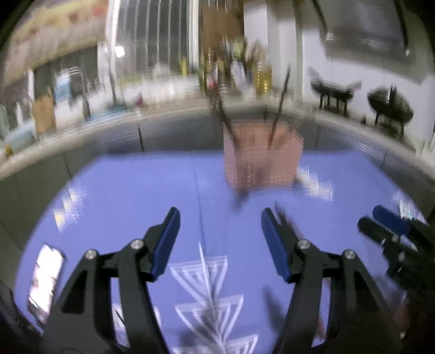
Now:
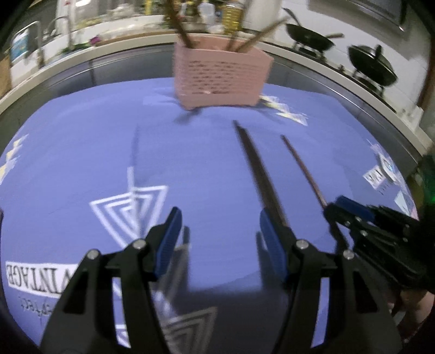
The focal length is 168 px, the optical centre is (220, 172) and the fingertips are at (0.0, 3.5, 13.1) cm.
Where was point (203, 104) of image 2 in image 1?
[250, 190]
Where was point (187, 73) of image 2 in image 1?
[237, 169]
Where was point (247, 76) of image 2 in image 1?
[283, 165]
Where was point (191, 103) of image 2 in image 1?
[240, 190]
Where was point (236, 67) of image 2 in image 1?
[275, 160]
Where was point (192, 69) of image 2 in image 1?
[240, 166]
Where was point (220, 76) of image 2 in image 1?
[263, 169]
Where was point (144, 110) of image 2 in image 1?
[201, 194]
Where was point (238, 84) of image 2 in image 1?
[276, 173]
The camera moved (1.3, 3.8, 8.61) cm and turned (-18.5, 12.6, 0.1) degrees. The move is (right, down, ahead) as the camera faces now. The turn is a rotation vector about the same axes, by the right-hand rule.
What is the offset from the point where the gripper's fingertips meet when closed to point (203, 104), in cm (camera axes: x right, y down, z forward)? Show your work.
In image 1: (250, 190)
Lens distortion: too large to triangulate
Estimated depth ≈ 26.6 cm
Right of the camera ≈ -2.8 cm
Down from the camera ≈ -11.3 cm
Offset = (right, down, depth) - fingertips = (-2.8, -11.3, 26.6) - (0.0, 3.5, 13.1) = (-2.8, -14.8, 13.5) cm
Would closing now pinch that exact spot? no
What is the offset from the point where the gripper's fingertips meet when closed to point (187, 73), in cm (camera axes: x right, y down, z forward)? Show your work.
In image 1: (237, 169)
Lens distortion: too large to triangulate
Estimated depth ≈ 21.3 cm
Right of the camera ≈ -4.8 cm
Down from the camera ≈ -14.5 cm
Offset = (right, down, depth) - fingertips = (-4.8, -14.5, 21.3) - (0.0, 3.5, 13.1) = (-4.8, -18.0, 8.2) cm
Would closing now pinch that exact spot? no
